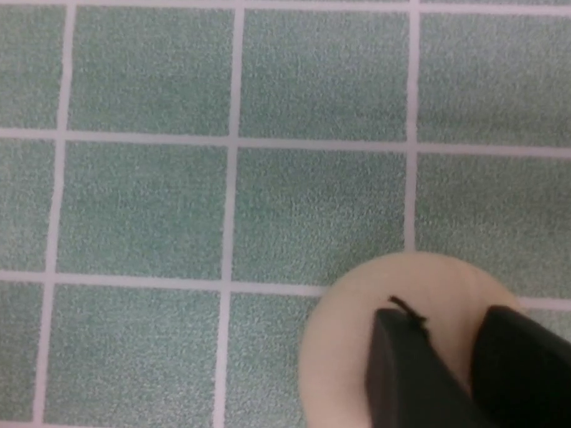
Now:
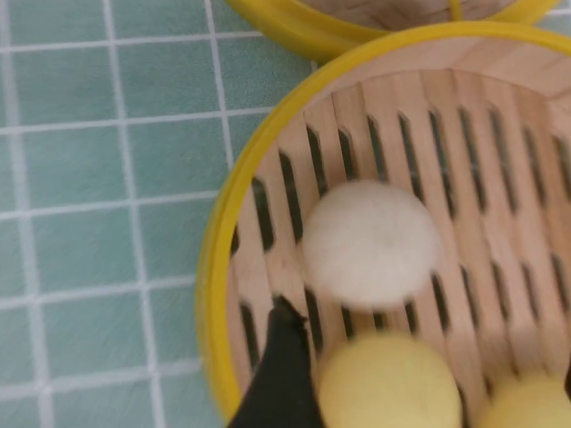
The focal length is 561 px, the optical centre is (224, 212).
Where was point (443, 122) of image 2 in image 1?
out of view
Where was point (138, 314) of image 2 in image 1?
out of view
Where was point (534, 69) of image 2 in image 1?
out of view
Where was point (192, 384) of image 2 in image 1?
out of view
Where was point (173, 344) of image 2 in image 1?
out of view
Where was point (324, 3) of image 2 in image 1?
out of view
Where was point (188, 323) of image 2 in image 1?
out of view
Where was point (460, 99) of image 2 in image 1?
out of view
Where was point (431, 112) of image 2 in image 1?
out of view
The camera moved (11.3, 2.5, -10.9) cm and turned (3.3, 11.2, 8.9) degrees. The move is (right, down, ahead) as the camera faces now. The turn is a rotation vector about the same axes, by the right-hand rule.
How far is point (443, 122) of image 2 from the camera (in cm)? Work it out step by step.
Match in image 1: out of view, so can't triangulate
Estimated depth ~ 26.1 cm
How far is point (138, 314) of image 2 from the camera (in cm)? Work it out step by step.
Match in image 1: out of view, so can't triangulate
Estimated depth ~ 26.3 cm
